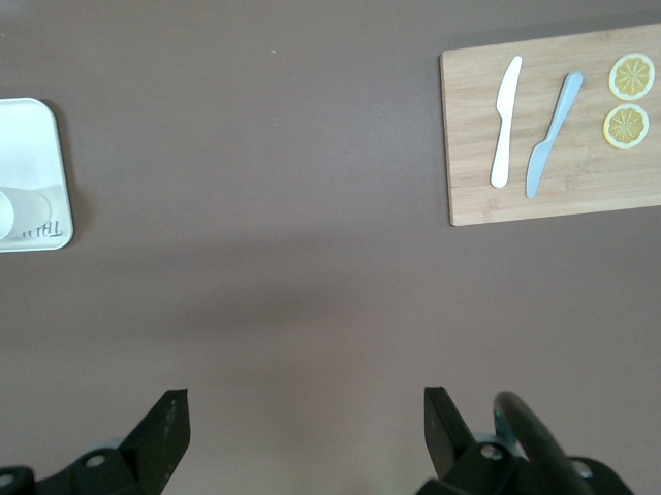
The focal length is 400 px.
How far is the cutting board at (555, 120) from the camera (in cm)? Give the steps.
Physical span ≈ 23.9 cm
Endpoints: (547, 38), (564, 213)
Apparent span = √((564 - 547)² + (213 - 38)²) = 176 px
Depth = focal length · physical span / apparent span = 400 · 23.9 / 176 = 54.3 cm
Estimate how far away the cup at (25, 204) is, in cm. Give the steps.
Physical span ≈ 6.2 cm
Endpoints: (25, 190), (25, 231)
Apparent span = 231 - 190 = 41 px
Depth = focal length · physical span / apparent span = 400 · 6.2 / 41 = 60.5 cm
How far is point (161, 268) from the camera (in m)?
0.613
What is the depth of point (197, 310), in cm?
62.2
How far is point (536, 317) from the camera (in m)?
0.607
